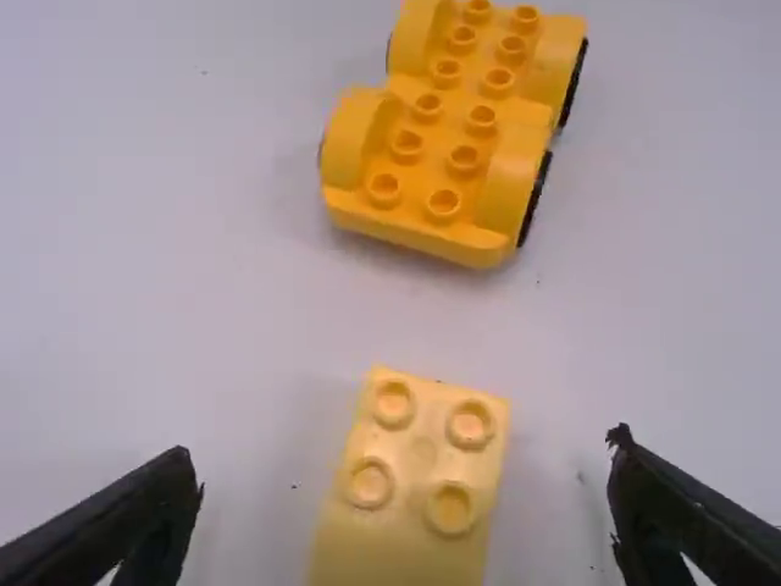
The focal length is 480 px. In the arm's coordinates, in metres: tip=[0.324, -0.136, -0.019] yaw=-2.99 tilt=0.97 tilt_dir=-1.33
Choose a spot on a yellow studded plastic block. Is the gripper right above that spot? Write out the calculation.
Yellow studded plastic block: at (405, 521)
Spot straight below the gripper: (403, 470)
Gap right in the picture ≈ 0.001 m
Gap up in the picture ≈ -0.010 m
Picture right, in the arm's axes = (cos(yaw), sin(yaw)) = (cos(-2.99), sin(-2.99)) = (-0.989, -0.151)
Picture up, in the arm's axes = (-sin(yaw), cos(yaw)) = (0.151, -0.989)
Move = gap right × picture right + gap up × picture up = 0.001 × (-0.989, -0.151) + (-0.010) × (0.151, -0.989) = (-0.002, 0.010) m
New position = tip + move = (0.324, -0.136) + (-0.002, 0.010) = (0.322, -0.126) m
Distance to move = √((-0.002)² + 0.010²) = 0.010 m
Lined up (within 0.02 m)? 0.010 < 0.02, so yes
